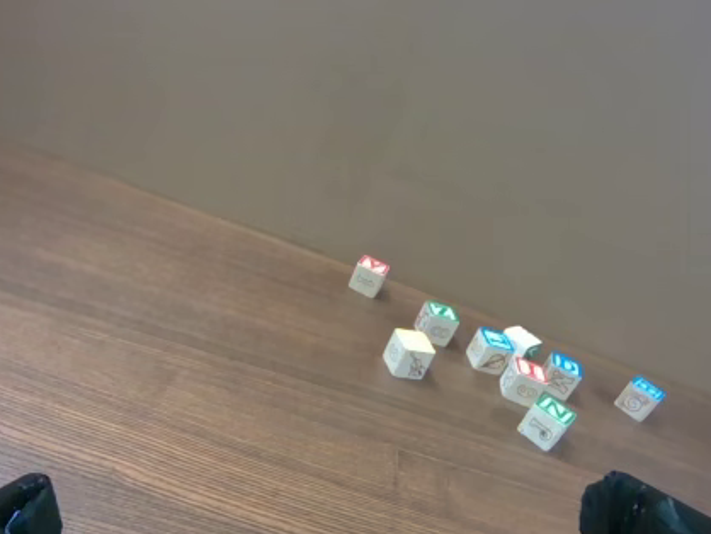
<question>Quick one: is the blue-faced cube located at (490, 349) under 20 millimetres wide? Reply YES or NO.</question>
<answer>NO</answer>
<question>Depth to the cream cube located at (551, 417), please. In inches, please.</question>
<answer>17.4 inches</answer>
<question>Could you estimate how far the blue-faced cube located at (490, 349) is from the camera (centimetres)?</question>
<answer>51.4 centimetres</answer>
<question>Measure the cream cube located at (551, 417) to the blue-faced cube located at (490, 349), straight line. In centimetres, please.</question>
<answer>9.2 centimetres</answer>
